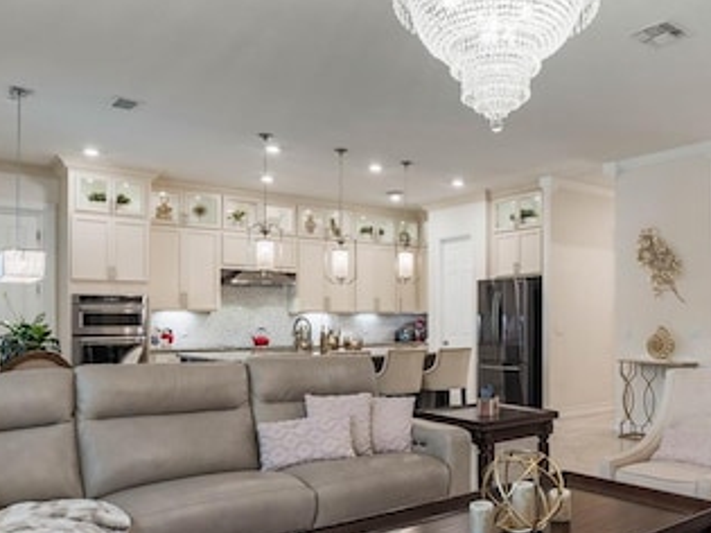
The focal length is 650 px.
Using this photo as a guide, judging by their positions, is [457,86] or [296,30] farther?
[457,86]

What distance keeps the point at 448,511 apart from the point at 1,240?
21.8 ft

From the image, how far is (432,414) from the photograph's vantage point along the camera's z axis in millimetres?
4434

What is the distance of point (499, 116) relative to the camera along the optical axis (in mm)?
2424

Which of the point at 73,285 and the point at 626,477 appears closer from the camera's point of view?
the point at 626,477

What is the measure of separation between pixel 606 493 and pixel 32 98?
197 inches

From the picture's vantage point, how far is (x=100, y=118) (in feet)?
19.8

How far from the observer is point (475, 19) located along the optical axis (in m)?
2.18

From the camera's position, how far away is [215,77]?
4.90 metres

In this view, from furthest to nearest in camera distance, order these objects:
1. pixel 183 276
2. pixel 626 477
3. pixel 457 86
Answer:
pixel 183 276, pixel 457 86, pixel 626 477

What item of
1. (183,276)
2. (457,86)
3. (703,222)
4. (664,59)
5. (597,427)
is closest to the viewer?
(664,59)

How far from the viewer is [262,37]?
416 cm

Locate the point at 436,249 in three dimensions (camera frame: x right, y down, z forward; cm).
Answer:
(120, -22, 927)

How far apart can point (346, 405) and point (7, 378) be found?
1.52 meters

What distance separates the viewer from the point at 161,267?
8094 mm

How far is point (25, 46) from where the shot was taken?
4.56 m

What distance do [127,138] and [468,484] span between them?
15.3ft

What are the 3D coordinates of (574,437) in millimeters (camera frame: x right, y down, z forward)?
(2214, 1726, 6199)

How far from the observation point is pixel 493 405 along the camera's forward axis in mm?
4326

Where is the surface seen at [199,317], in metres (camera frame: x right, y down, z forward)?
(-1.80, 0.66, 8.57)

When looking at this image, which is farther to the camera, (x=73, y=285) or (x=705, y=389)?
(x=73, y=285)

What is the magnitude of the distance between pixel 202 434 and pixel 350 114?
10.00 ft

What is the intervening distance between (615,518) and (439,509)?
26.2 inches
